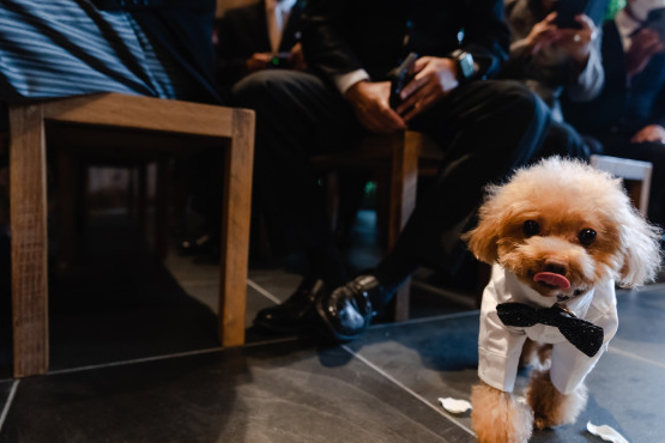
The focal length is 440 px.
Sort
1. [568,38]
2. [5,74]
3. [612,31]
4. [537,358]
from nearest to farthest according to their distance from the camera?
[5,74], [537,358], [568,38], [612,31]

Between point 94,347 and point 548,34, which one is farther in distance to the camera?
point 548,34

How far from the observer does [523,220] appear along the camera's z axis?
0.60 m

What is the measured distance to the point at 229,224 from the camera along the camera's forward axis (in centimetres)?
97

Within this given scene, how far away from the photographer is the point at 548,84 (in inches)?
65.3

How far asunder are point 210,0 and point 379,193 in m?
1.78

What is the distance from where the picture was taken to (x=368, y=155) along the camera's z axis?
4.39 ft

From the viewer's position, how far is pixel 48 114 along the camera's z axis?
0.78 meters

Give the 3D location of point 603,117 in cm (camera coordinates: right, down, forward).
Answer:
(140, -54, 231)

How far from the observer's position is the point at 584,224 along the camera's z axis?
1.89 feet

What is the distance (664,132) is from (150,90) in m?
2.39

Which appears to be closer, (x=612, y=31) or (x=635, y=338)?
(x=635, y=338)

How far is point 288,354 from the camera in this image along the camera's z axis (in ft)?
3.13

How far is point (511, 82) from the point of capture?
108 centimetres

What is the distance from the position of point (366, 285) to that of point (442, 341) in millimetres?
238

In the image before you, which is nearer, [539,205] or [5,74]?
[539,205]

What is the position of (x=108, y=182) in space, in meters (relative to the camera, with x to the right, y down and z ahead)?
(-2.45, -0.42, 4.74)

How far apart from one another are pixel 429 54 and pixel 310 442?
3.57 feet

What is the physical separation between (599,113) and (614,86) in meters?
0.14

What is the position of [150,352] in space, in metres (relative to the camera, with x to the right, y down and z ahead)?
(-0.39, 0.28, 0.93)

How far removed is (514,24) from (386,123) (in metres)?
1.30

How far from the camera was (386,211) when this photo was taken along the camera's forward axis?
2.23 metres

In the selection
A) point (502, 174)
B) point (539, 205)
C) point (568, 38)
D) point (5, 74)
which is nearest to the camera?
point (539, 205)
